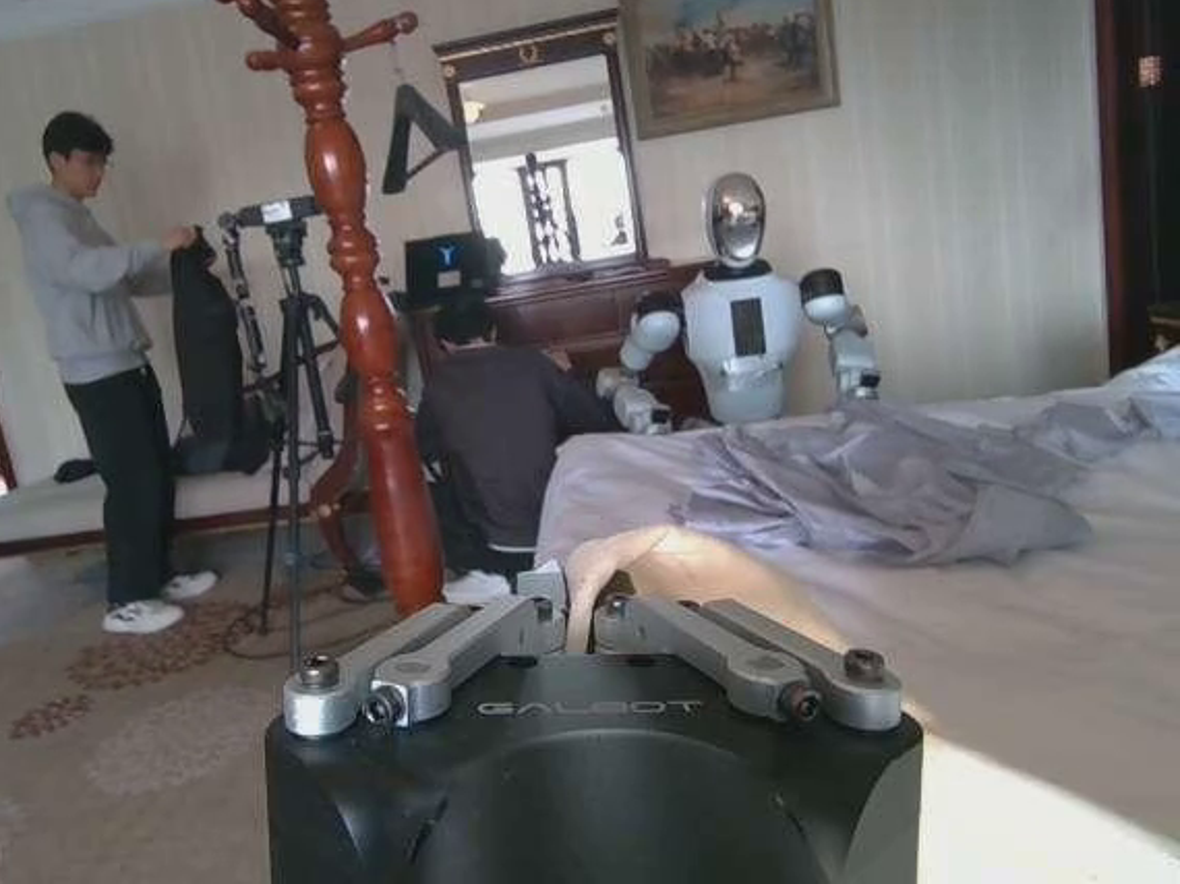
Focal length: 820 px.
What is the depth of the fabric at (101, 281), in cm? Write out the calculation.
Real size ≈ 56.7 cm
Edges: (78, 202), (128, 369)
Apparent size = √((128 - 78)² + (369 - 202)²) = 174 px
Depth = focal length × real size / apparent size = 820 × 56.7 / 174 = 267.2 cm
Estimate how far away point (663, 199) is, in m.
3.381
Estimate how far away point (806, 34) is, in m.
3.202
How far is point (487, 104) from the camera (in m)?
3.316
